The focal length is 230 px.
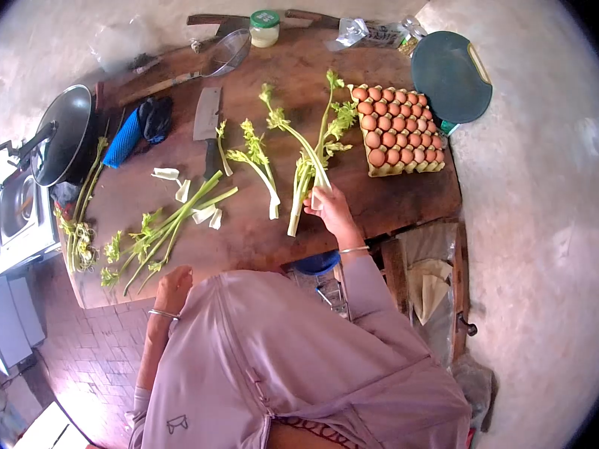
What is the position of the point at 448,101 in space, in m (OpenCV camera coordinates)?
(0.528, -0.431, 0.596)

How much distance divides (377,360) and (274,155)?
20.50 inches

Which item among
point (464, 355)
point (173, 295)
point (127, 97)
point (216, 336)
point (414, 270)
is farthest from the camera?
point (464, 355)

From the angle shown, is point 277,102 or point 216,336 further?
point 277,102

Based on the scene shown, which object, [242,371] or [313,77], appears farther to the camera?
[313,77]

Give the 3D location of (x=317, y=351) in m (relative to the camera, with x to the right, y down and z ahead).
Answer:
(0.021, 0.135, 0.218)

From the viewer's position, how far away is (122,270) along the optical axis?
1.604 ft

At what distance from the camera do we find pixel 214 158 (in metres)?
0.537

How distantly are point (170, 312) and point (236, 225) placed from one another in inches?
11.18

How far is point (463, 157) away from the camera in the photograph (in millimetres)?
655

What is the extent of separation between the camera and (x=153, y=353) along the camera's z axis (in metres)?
0.278

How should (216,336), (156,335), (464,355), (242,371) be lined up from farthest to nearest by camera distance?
(464,355) > (156,335) > (216,336) > (242,371)

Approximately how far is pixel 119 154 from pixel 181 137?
0.601 feet

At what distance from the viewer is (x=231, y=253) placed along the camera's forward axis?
0.562 metres

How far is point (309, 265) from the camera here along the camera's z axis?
1144 mm

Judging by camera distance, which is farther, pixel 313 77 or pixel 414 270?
pixel 414 270

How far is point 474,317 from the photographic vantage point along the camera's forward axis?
0.741m

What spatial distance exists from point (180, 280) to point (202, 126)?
39.5 cm

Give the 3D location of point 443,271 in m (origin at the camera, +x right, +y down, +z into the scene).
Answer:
(0.538, 0.170, 0.722)

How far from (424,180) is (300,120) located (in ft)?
1.468

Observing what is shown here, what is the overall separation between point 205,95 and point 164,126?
145mm

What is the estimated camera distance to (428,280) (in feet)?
2.284

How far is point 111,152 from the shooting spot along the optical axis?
1.425 feet
